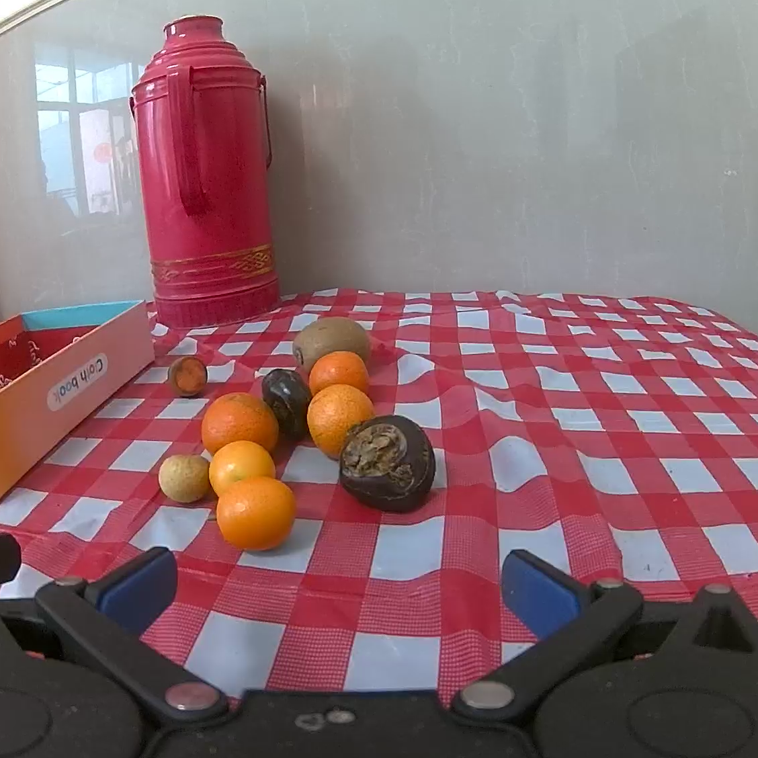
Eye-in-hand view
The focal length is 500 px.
> If the small pale fruit at pixel (184, 474) shifted slightly right in the frame, would the horizontal distance between the small pale fruit at pixel (184, 474) and the split fruit at pixel (386, 459) shrink?
yes
> If the photo were a map with north at the top, would the small pale fruit at pixel (184, 474) be north of the kiwi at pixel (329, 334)?
no
> From the camera's angle, does the small pale fruit at pixel (184, 474) head right if it's pushed away from the kiwi?
no
